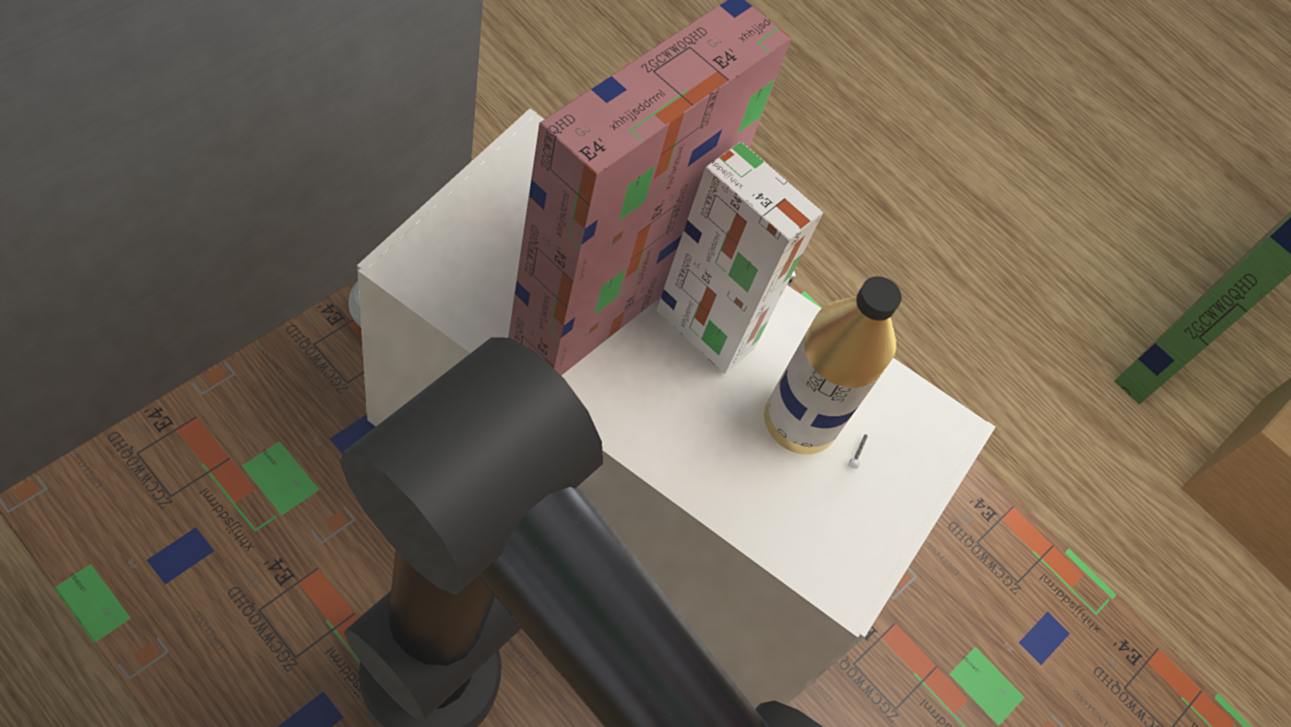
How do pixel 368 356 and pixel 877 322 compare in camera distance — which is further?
pixel 368 356

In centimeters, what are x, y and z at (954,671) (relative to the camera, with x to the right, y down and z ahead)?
(32.6, 32.4, 126.4)

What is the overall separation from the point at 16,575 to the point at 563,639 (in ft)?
4.529

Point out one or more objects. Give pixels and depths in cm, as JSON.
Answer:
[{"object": "box", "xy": [736, 256], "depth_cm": 93.1}]

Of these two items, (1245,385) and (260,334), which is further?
(1245,385)

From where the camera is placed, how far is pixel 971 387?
2194 millimetres

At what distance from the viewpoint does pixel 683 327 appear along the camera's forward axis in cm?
105.2

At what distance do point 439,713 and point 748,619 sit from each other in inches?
12.09

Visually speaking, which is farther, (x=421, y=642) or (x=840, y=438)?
(x=840, y=438)

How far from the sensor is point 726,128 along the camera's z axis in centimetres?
89.0

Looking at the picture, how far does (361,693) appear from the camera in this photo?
112.0 cm

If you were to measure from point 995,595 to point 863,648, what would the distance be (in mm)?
170

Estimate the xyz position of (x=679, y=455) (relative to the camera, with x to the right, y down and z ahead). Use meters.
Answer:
(0.028, 0.077, 1.003)

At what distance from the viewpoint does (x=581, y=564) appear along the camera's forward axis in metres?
0.676

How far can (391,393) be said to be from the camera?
1.191 m

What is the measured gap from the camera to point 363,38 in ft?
5.122

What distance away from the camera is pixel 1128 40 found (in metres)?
2.732

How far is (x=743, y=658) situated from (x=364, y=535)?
1.329ft
